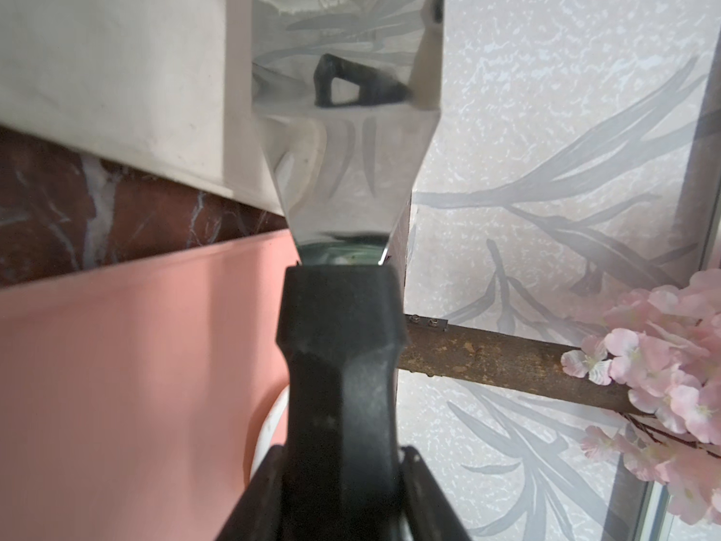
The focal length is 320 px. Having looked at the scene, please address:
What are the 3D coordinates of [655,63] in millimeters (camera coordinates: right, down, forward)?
(373, -245, 440)

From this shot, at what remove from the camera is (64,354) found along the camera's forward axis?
8.3 cm

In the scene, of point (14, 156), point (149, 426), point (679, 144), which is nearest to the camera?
point (14, 156)

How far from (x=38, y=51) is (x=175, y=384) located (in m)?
0.100

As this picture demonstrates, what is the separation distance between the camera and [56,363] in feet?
0.266

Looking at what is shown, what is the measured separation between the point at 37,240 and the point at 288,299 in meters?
0.065

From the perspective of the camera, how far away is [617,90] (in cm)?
45.6

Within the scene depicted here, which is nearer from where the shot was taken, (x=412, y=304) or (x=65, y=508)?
(x=65, y=508)

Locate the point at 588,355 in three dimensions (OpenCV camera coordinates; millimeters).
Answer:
(194, 68, 291)

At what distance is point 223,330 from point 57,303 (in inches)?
2.62

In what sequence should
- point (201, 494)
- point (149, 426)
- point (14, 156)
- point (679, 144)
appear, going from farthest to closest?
point (679, 144)
point (201, 494)
point (149, 426)
point (14, 156)

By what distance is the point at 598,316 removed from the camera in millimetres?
502

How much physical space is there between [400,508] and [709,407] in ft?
0.988

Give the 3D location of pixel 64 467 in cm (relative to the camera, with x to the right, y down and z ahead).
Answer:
(-8.3, 5.2, 8.6)

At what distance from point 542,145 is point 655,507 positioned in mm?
504

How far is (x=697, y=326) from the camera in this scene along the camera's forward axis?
276mm

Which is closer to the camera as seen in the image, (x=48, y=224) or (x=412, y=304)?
(x=48, y=224)

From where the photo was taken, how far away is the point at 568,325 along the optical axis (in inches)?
20.34

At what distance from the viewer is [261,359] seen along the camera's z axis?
17.2 centimetres

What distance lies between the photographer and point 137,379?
0.104m

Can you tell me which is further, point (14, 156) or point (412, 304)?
point (412, 304)

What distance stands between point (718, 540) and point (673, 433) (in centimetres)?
42.0

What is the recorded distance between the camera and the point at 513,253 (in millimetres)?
524
